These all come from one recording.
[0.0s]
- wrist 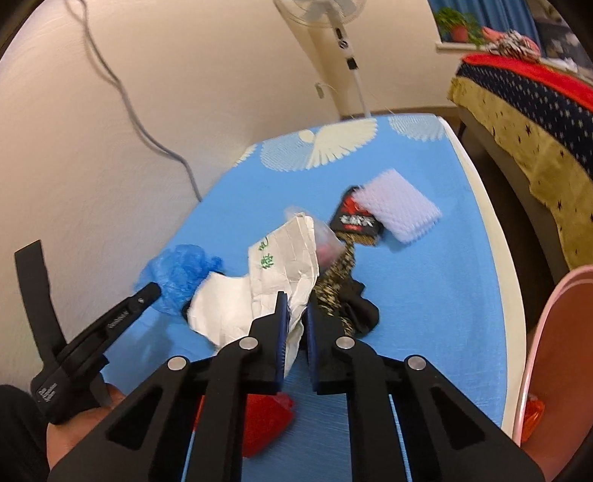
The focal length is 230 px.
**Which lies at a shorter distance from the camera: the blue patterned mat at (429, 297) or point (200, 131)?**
The blue patterned mat at (429, 297)

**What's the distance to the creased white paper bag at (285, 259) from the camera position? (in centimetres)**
14.0 cm

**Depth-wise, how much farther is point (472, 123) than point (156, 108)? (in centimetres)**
30.2 cm

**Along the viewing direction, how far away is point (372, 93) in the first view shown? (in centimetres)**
118.8 cm

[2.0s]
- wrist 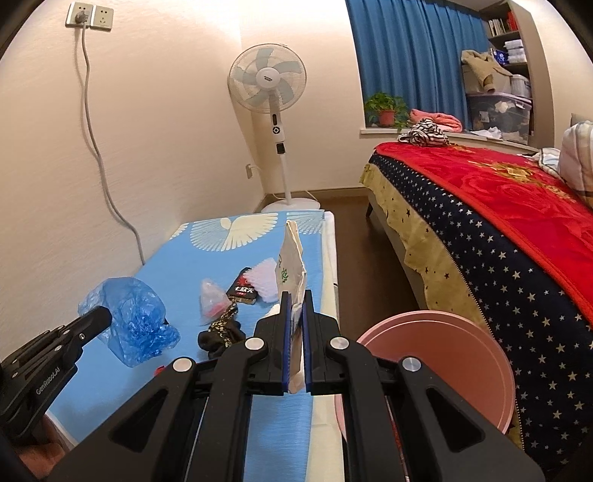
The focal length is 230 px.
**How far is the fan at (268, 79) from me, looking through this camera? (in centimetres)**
102.7 cm

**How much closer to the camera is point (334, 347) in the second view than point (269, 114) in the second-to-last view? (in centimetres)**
59.3 cm

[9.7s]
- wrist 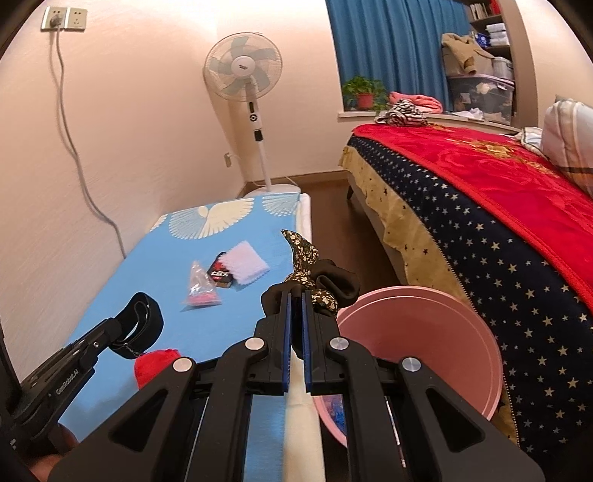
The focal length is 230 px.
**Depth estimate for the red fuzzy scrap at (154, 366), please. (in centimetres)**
21.5 cm

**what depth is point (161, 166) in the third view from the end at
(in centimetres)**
35.5 cm

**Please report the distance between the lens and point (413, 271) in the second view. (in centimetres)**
58.9 cm

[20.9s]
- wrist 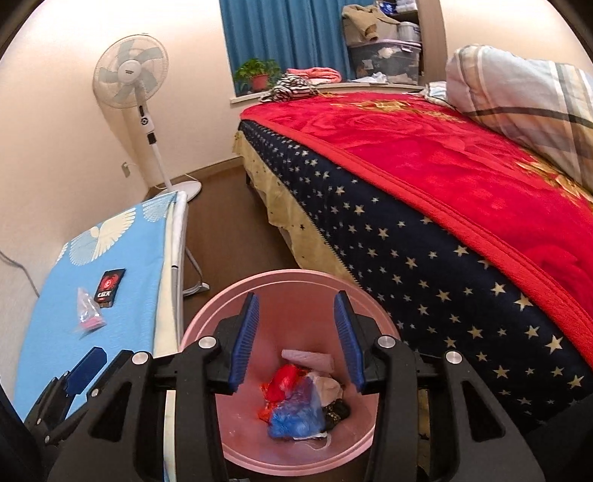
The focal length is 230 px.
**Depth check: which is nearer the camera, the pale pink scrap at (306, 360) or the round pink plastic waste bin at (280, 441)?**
The round pink plastic waste bin

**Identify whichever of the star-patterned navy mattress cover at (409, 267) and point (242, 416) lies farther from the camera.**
Point (242, 416)

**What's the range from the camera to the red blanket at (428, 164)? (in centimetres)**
21.2 cm

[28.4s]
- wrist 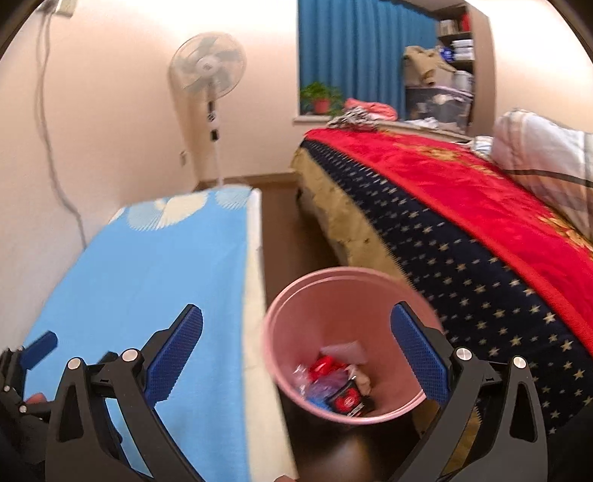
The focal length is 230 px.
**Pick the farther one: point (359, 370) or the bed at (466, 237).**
Point (359, 370)

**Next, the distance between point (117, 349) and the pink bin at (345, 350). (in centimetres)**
41.4 cm

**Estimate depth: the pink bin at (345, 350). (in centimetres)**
43.5 cm

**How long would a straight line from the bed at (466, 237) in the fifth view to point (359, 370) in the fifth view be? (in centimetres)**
34.2 cm

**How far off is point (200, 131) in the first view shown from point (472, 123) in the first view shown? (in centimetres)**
94.4 cm

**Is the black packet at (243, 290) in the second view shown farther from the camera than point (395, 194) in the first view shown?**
Yes

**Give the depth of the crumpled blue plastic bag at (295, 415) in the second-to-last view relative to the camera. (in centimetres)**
29.9 cm

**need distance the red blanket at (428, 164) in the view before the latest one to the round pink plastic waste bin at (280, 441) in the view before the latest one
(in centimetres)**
44.0 cm

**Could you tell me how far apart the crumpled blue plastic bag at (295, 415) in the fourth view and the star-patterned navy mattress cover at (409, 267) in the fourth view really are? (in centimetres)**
29.9 cm

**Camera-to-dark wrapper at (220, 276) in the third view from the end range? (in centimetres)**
38.2 cm

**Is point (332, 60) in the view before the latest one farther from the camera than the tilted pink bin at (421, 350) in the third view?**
Yes

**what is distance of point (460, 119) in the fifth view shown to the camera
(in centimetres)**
168.2 cm

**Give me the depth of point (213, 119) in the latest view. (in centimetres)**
122.9 cm

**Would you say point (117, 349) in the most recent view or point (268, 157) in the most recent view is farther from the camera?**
Point (268, 157) in the most recent view

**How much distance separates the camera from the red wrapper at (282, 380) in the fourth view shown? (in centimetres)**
37.0 cm

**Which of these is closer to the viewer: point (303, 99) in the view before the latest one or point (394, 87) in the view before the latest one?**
Point (303, 99) in the view before the latest one

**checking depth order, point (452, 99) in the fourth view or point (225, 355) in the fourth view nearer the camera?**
Point (225, 355) in the fourth view

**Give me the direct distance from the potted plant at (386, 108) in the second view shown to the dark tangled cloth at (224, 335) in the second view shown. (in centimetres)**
186.4 cm

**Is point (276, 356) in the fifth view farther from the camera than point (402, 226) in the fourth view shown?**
Yes

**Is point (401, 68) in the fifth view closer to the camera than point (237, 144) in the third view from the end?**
No

